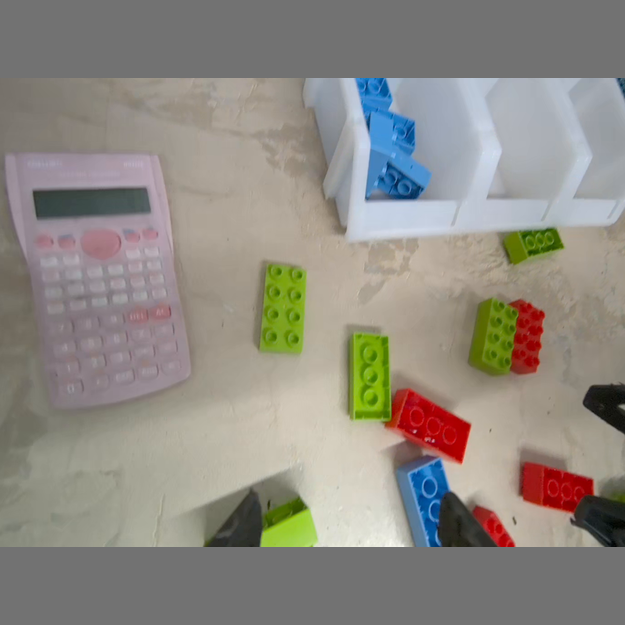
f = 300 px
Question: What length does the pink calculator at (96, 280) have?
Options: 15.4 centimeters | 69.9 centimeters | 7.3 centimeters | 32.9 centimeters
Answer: 15.4 centimeters

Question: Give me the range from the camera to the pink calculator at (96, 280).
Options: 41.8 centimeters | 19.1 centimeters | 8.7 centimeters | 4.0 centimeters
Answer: 19.1 centimeters

